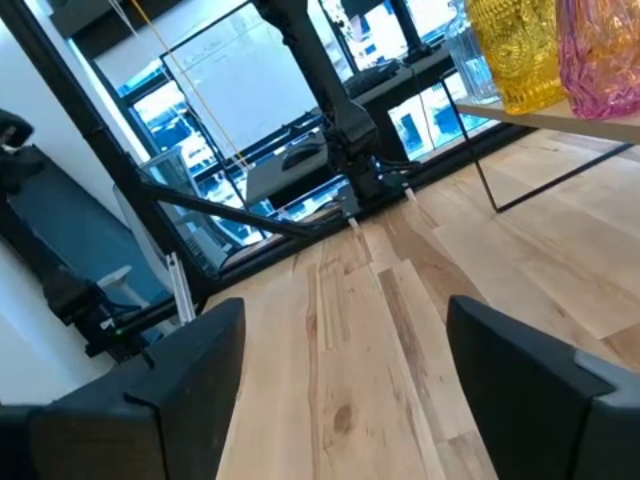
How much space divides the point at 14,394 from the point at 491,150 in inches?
121.93

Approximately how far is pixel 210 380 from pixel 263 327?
523 mm

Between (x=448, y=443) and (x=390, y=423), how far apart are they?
52 millimetres

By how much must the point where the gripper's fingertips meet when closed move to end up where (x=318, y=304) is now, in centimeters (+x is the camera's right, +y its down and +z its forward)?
(-1.0, 6.5, 45.5)

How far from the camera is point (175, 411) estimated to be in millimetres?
62

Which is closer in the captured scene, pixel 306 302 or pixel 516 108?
pixel 516 108

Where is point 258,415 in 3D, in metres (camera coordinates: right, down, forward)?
(-0.061, 0.172, 0.421)

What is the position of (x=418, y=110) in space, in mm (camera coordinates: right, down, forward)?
(254, -337, 1132)

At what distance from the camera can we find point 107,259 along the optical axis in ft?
10.585

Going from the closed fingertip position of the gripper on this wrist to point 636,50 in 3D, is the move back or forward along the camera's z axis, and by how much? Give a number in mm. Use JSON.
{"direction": "forward", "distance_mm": 116}

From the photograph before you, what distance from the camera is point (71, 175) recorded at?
3.454m

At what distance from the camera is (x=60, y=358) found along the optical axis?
9.477 feet

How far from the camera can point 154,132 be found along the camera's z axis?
11.446 feet

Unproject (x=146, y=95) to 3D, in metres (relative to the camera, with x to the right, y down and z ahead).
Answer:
(-1.387, -1.152, 3.397)

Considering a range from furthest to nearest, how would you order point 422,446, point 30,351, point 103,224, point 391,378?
point 103,224
point 30,351
point 391,378
point 422,446

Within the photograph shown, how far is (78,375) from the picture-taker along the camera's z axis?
115.94 inches

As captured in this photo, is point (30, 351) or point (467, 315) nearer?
point (467, 315)

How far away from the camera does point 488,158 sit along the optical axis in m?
0.727

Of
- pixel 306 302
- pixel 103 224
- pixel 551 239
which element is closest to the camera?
pixel 551 239

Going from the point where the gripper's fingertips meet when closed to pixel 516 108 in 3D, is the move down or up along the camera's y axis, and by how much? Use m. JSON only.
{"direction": "up", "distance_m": 0.121}

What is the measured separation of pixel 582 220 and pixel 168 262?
63.7 centimetres

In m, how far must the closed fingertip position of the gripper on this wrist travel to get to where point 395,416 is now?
0.258

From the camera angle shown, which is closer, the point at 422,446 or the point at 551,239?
the point at 422,446

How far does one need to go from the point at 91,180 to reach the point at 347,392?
3671 mm

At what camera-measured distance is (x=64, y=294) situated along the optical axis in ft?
2.599

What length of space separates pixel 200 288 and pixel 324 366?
1.412ft

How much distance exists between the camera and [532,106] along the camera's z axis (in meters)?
0.330
